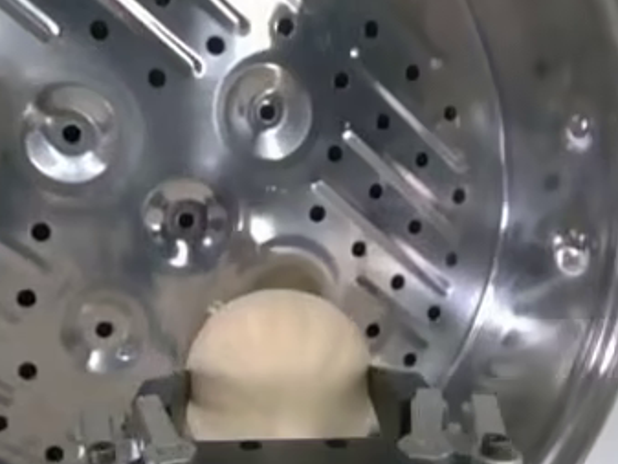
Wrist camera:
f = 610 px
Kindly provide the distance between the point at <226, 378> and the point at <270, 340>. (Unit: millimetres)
About 23 millimetres

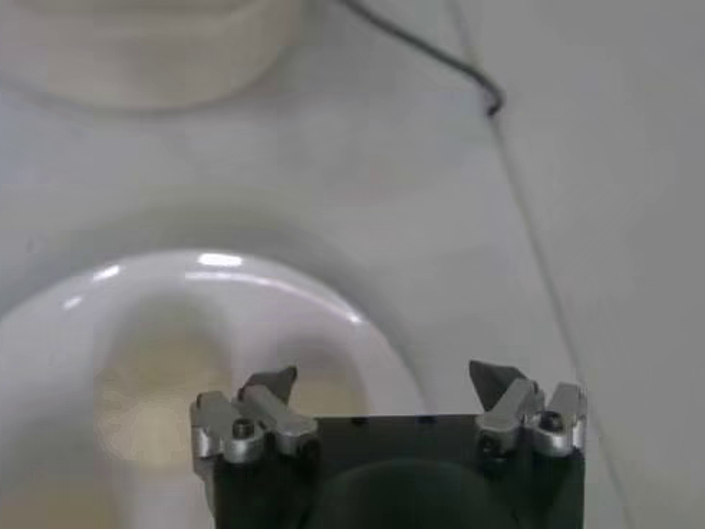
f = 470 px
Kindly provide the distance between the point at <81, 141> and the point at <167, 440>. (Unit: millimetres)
About 239 millimetres

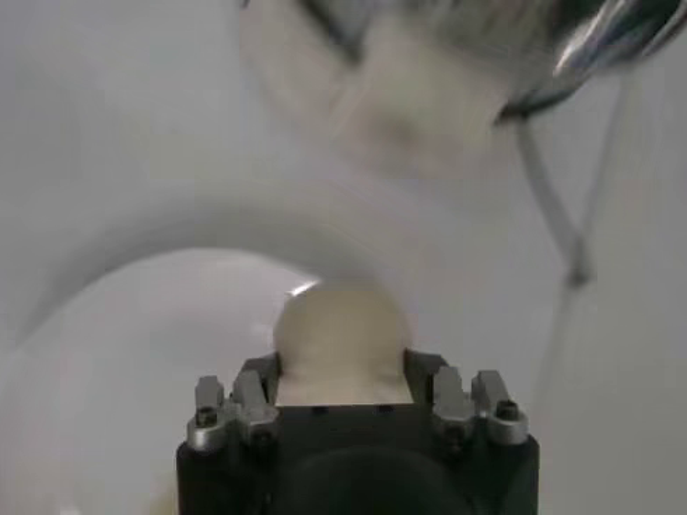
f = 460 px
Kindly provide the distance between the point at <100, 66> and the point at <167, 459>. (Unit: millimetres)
About 311 millimetres

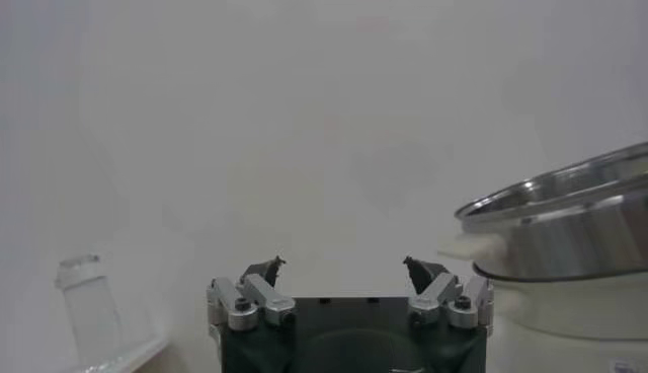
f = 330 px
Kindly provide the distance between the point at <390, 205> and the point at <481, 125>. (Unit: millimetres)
About 236 millimetres

